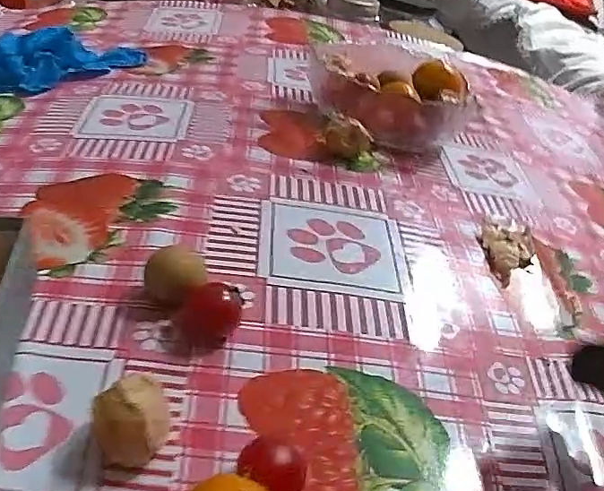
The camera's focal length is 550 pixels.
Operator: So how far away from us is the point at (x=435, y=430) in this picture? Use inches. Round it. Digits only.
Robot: 8
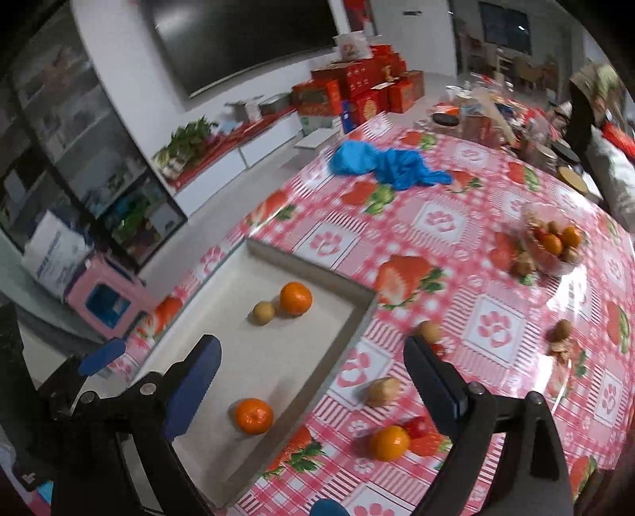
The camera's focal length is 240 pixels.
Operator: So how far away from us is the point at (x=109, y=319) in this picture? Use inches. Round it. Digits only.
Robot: 38
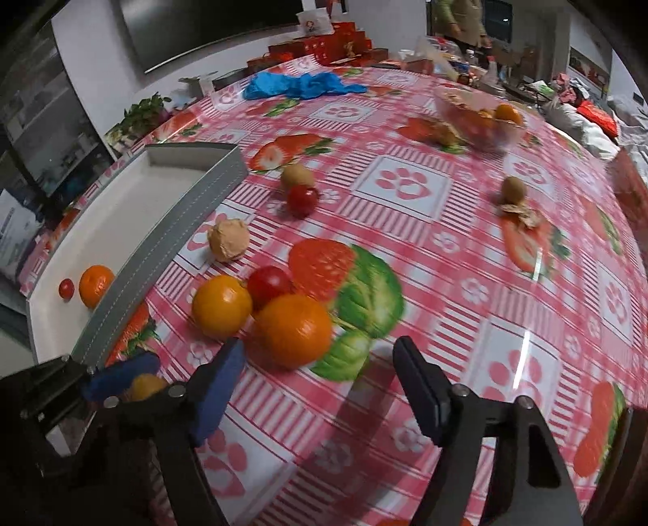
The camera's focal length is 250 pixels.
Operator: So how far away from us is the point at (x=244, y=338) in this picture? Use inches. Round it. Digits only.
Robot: 5
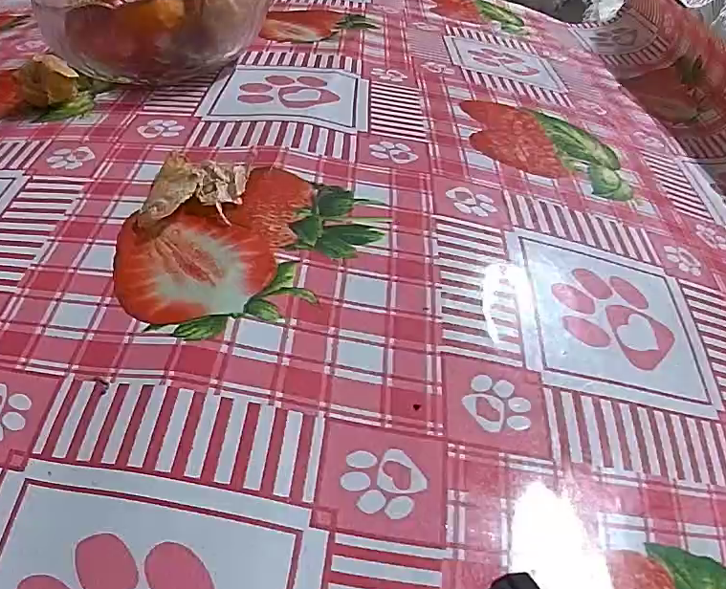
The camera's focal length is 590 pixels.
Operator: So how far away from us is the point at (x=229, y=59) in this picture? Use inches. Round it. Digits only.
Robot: 11
